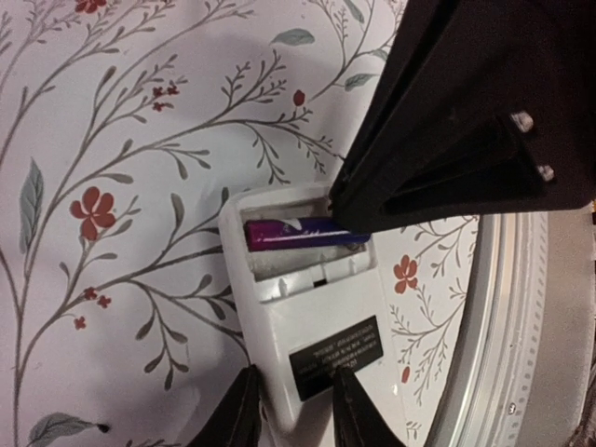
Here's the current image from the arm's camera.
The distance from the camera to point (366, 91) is 15 centimetres.
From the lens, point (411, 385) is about 13 centimetres away.
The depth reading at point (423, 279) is 15 centimetres.
